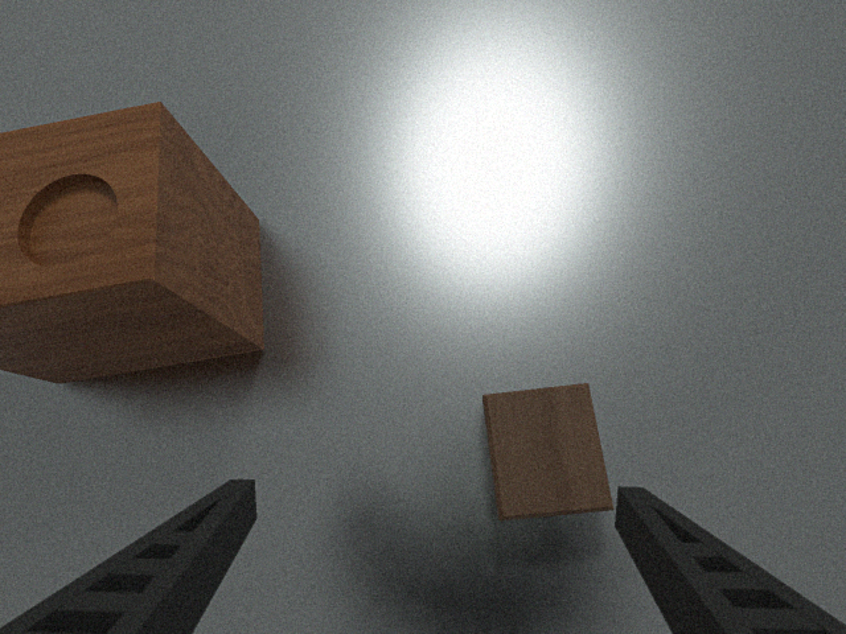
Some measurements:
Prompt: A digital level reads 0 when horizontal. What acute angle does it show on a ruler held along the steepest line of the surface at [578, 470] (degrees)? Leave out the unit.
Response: 0

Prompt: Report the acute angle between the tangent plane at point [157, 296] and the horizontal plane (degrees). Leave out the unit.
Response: 90

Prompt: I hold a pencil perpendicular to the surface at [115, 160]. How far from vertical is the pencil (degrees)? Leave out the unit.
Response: 0

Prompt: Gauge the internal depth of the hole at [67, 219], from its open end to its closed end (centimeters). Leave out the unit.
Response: 0.3

